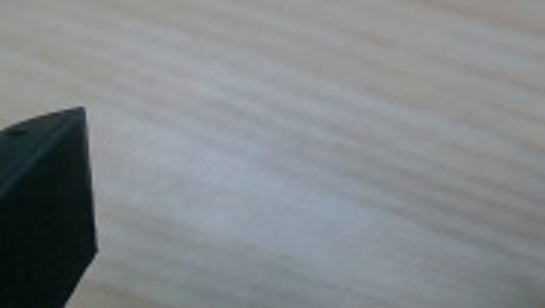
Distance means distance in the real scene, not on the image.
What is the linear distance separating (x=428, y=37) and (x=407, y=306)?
0.063m

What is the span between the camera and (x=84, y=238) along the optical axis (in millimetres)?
97

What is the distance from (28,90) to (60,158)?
73 millimetres

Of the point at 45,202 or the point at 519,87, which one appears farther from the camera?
the point at 519,87

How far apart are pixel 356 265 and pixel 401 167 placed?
0.022 m

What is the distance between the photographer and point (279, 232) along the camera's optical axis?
12.4 cm

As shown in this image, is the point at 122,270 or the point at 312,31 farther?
the point at 312,31

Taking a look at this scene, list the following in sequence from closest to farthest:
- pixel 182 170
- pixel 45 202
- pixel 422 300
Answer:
pixel 45 202, pixel 422 300, pixel 182 170

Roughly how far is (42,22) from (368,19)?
83 mm

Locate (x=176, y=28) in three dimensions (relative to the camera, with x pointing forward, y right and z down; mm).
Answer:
(157, -23, -31)

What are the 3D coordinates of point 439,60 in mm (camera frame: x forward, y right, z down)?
(141, 37, -21)

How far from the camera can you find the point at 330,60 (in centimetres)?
14.5

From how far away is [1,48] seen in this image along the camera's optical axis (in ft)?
0.527

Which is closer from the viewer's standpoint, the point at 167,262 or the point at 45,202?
the point at 45,202

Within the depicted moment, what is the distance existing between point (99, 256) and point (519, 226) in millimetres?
79

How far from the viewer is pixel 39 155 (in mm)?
82

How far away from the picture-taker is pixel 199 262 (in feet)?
0.402

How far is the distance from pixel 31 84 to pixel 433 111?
9.3cm

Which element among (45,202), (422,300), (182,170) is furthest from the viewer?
(182,170)

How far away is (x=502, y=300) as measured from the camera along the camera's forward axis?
0.365ft

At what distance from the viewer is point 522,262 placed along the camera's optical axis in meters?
0.114

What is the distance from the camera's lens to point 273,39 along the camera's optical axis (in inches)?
5.93

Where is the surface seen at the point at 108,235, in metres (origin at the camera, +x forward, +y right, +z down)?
(0.128, -0.032, 0.016)
